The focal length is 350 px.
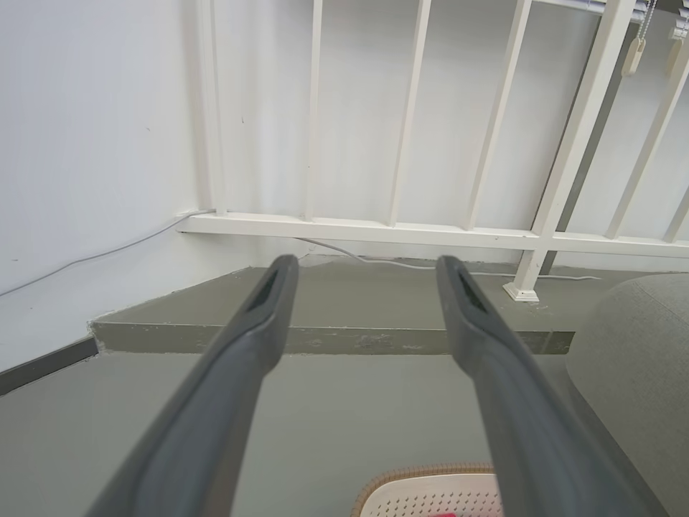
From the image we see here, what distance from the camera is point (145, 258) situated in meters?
0.724

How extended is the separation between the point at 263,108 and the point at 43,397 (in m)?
0.707

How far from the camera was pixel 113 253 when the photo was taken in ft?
2.195

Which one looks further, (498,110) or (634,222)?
(634,222)

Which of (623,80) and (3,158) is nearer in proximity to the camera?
(3,158)

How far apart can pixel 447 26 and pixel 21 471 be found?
118.9 cm

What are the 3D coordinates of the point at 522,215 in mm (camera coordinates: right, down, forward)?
(544, -133, 1048)

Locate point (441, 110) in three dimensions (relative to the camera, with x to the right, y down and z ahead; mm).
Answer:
(260, -395, 914)

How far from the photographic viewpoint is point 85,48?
512 mm

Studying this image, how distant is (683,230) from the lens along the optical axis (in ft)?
3.083

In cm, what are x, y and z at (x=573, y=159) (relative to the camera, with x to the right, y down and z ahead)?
(51.3, -22.1, 75.1)

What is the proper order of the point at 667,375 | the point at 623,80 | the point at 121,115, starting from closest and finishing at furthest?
the point at 667,375 < the point at 121,115 < the point at 623,80

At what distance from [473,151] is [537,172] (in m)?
0.209

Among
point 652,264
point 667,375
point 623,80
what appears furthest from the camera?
point 652,264

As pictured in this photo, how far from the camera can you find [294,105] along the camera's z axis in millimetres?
851

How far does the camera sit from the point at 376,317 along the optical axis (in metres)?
0.789

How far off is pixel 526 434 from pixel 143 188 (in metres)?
0.748

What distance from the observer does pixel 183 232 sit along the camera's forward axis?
76.0cm

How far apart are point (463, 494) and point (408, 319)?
14.76 inches

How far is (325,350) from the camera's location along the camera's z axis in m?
0.767

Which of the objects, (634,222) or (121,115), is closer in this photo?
(121,115)

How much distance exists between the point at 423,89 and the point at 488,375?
0.949 meters

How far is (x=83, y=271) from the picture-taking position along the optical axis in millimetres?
643
